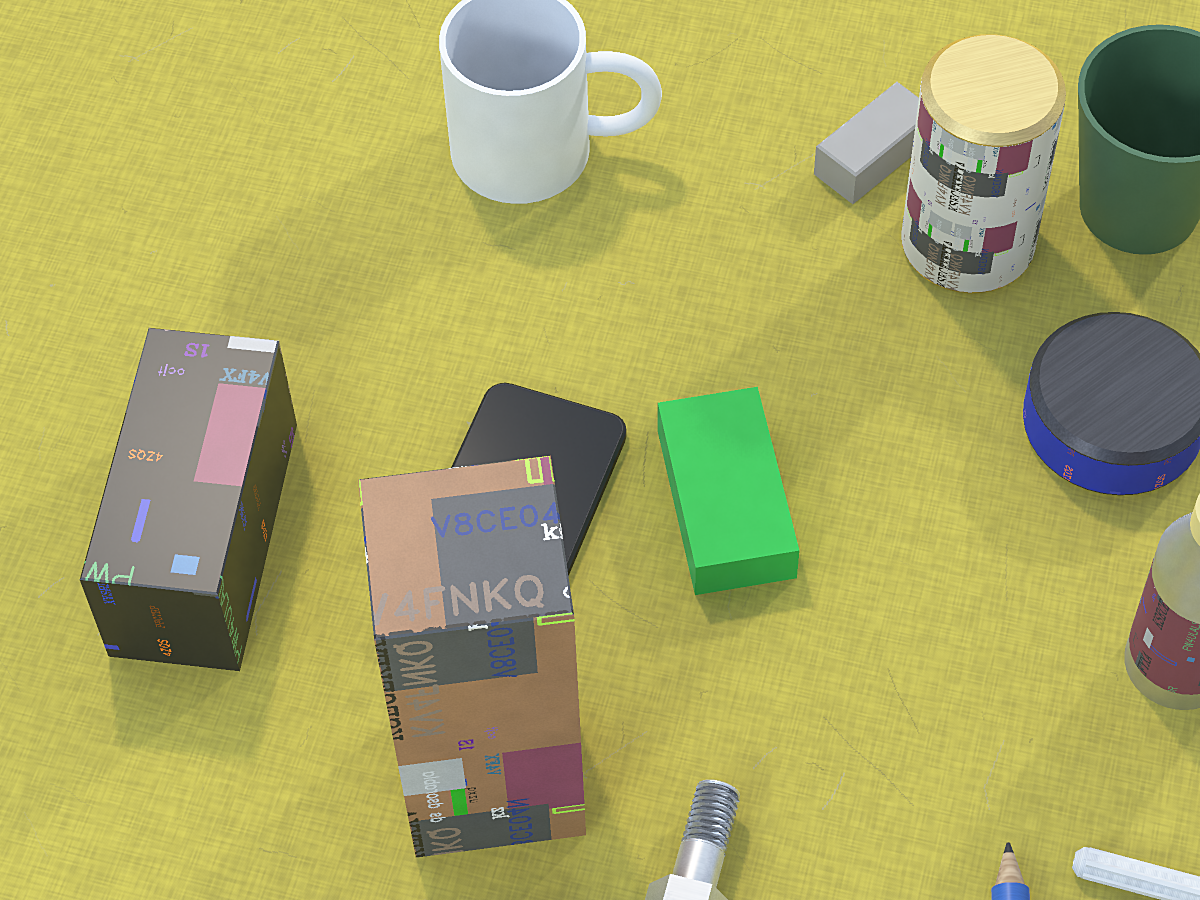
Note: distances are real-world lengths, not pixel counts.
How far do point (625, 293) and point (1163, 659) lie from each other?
0.325 meters

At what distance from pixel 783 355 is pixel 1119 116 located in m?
0.208

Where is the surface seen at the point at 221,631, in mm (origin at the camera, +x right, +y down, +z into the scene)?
(-166, 79, 1152)

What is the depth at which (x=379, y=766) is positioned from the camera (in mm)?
1158

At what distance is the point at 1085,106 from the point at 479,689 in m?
0.436

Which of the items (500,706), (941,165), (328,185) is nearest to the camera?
(500,706)

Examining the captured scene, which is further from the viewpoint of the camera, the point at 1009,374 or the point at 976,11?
the point at 976,11

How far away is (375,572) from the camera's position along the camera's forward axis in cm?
98.1

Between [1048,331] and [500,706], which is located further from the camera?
[1048,331]

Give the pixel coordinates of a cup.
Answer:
(1148, 118)

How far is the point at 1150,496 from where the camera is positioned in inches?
48.20

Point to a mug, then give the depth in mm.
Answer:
(535, 122), 1271 mm

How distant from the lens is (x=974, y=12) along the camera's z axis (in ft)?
4.542

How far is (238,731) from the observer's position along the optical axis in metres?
1.168

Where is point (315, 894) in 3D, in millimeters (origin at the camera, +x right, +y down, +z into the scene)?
(-122, 190, 1126)

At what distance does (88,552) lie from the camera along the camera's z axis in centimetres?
113.5

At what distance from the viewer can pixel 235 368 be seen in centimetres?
118.5

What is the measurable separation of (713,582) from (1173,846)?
9.15 inches

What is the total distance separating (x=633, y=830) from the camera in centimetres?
113.9
